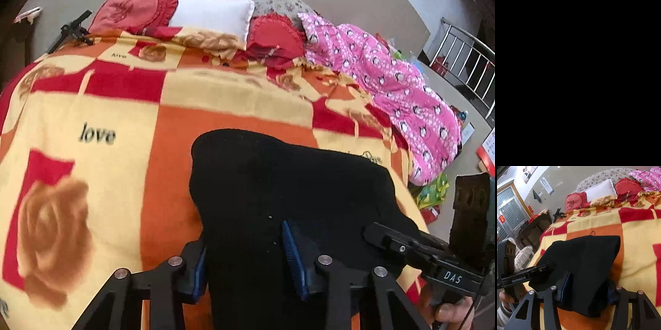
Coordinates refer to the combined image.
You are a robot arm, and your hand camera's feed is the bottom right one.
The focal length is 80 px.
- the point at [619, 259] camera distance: 159 mm
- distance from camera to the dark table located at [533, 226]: 1601 mm
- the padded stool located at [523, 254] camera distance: 1305 mm
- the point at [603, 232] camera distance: 245 mm
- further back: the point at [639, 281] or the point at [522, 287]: The point at [522, 287]
